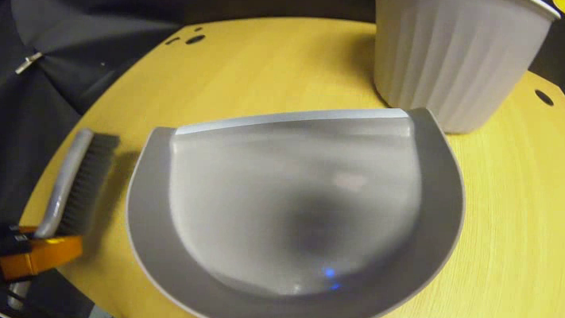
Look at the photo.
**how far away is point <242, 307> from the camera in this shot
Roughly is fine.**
Point <242, 307> has a depth from the camera of 0.11 metres.

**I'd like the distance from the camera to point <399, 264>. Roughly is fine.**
The camera's distance to point <399, 264> comes out to 0.12 metres.

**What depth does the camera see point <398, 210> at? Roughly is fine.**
Judging by eye, point <398, 210> is 0.15 metres from the camera.

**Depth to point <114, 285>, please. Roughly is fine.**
The distance between the lens and point <114, 285> is 0.21 metres.

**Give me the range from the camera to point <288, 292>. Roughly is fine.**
Looking through the camera, point <288, 292> is about 0.13 metres away.

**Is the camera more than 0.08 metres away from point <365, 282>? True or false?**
true

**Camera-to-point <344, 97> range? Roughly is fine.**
Along the camera's viewing axis, point <344, 97> is 0.31 metres out.

